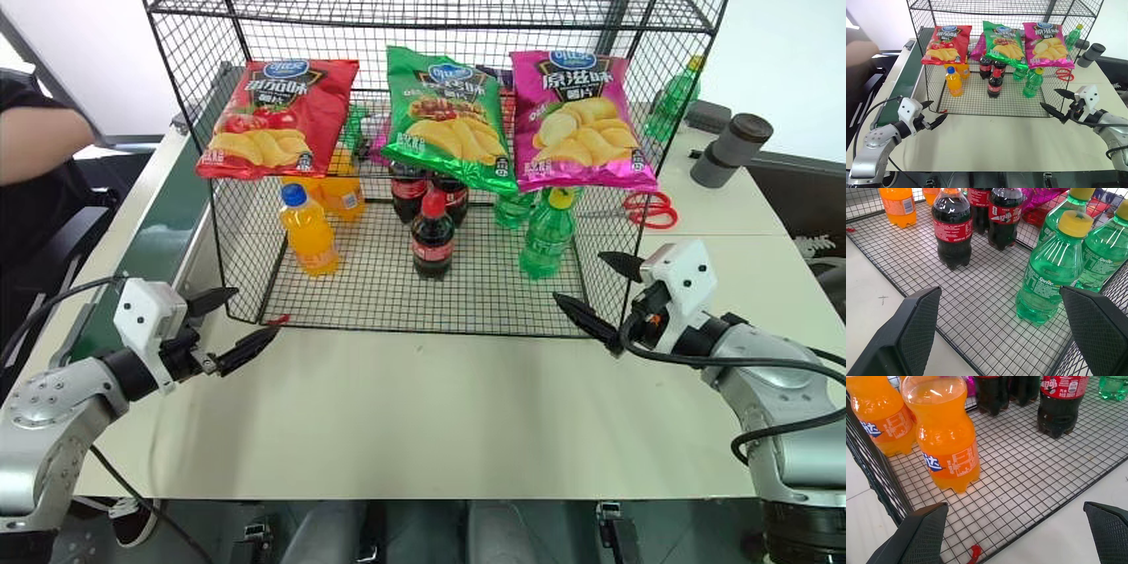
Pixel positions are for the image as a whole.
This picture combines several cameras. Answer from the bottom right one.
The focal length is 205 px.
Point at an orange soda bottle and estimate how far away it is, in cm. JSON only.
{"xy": [943, 435], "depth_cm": 19.7}
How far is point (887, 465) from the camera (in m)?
0.298
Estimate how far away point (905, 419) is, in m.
0.286
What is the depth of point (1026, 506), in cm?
24.2
